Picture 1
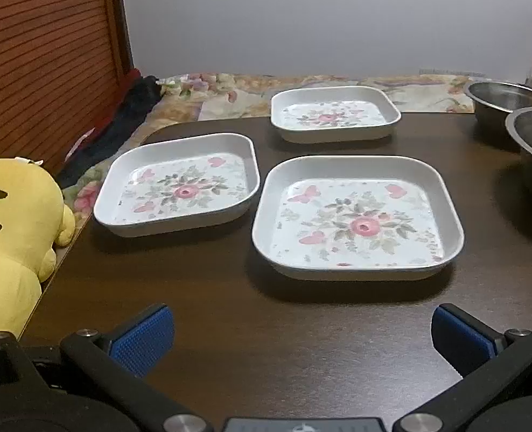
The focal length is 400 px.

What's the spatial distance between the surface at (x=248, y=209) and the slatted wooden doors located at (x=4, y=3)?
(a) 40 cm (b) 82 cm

(b)

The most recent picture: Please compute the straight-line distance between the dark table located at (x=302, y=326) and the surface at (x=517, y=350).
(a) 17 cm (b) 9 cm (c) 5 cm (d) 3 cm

(a)

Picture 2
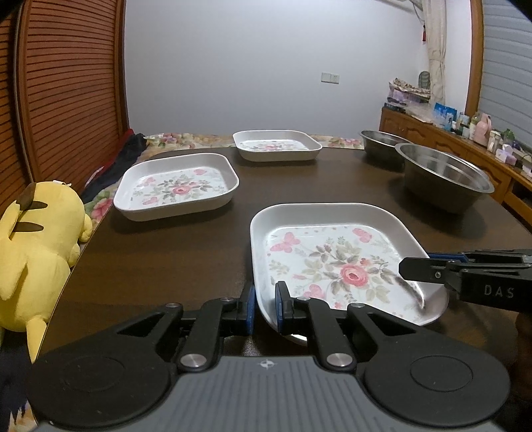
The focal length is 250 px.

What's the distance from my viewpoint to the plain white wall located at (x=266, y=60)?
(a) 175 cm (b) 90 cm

(a)

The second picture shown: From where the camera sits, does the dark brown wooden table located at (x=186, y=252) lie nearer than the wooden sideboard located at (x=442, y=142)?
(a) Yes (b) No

(a)

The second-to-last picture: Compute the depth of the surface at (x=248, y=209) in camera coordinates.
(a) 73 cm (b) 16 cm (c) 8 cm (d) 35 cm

(d)

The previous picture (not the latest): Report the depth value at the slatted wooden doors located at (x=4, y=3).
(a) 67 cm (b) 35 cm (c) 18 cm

(a)

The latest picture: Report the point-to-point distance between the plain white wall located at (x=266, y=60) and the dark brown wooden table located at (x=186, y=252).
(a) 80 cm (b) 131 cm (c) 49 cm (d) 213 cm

(d)

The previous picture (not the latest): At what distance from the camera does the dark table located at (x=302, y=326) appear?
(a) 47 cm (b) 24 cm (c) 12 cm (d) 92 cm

(b)

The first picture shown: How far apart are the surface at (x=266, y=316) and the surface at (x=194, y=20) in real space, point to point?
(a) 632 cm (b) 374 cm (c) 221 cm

(c)

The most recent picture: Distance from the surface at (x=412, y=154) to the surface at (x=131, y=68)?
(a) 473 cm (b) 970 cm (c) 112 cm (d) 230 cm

(d)

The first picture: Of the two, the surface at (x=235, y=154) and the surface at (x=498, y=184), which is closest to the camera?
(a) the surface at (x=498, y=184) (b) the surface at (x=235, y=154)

(a)

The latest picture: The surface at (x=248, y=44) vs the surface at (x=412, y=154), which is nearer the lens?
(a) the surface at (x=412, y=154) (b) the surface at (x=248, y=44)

(a)

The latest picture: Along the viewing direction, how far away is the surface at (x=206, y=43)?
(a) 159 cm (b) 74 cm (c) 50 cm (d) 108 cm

(a)

